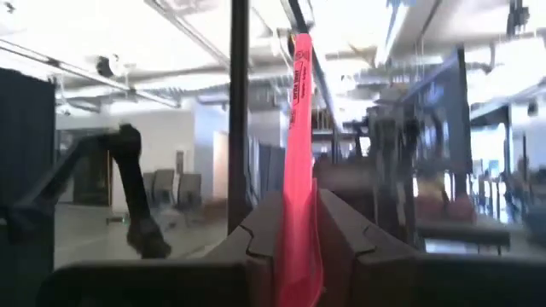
how far the marker at pixel (299, 145) from the spot at (461, 243)
Answer: About 0.90 metres
Give the depth of the spot at (299, 285) relative to the camera.
Answer: About 0.08 metres
Need the farther of the marker at pixel (299, 145) and the spot at (461, 243) from the camera.
Answer: The spot at (461, 243)
Depth reading at the spot at (101, 104)?
Answer: About 5.08 metres
In this image, which is closer: the spot at (43, 181) or the spot at (408, 71)?
Answer: The spot at (43, 181)
I'm trying to figure out if the spot at (392, 65) or the spot at (184, 190) is closer to the camera. Which?
Answer: The spot at (392, 65)
